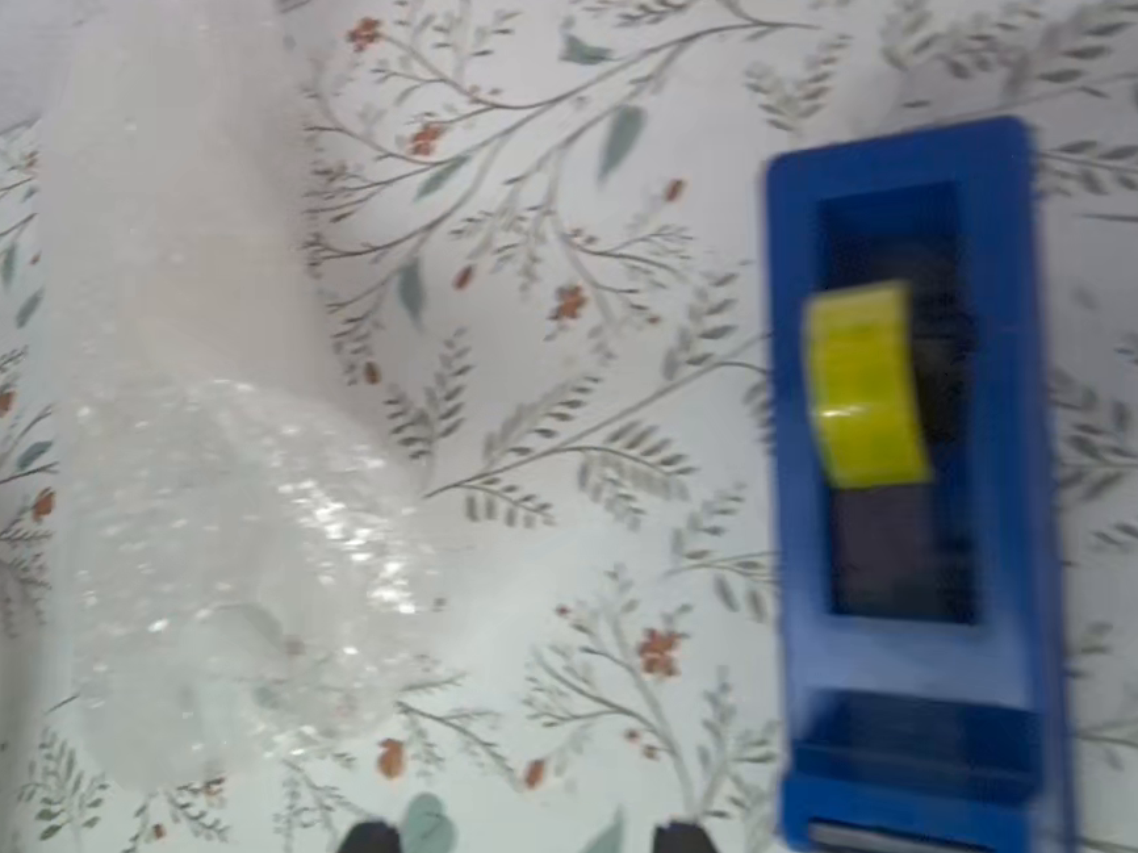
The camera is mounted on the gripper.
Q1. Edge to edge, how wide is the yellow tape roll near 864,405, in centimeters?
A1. ~2.0 cm

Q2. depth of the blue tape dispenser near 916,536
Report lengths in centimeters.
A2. ~18.6 cm

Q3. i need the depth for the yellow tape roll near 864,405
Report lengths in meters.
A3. ~0.175 m

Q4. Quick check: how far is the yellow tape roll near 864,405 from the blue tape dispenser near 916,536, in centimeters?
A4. ~3.2 cm

